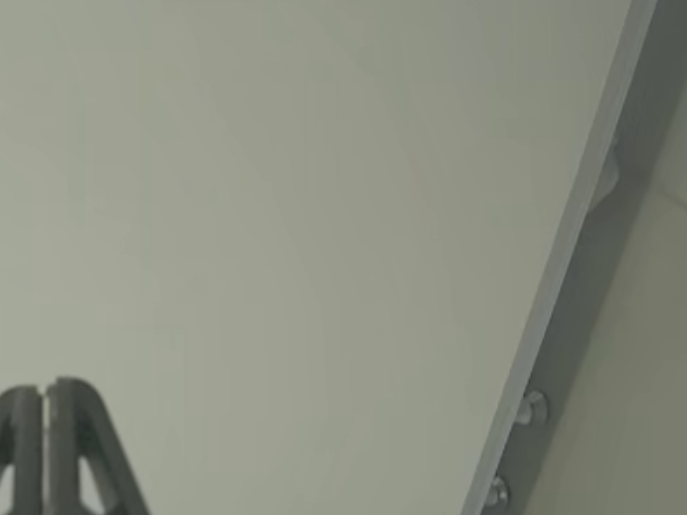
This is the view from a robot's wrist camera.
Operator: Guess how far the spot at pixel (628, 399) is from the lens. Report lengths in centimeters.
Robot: 83.6 centimetres
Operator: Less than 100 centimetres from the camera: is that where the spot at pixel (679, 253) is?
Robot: yes
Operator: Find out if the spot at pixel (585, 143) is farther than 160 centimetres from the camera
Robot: no
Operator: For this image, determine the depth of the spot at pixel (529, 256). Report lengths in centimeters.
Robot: 82.5 centimetres
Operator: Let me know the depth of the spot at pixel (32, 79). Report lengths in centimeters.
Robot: 63.0 centimetres
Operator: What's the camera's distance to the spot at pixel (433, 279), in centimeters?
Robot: 80.9 centimetres
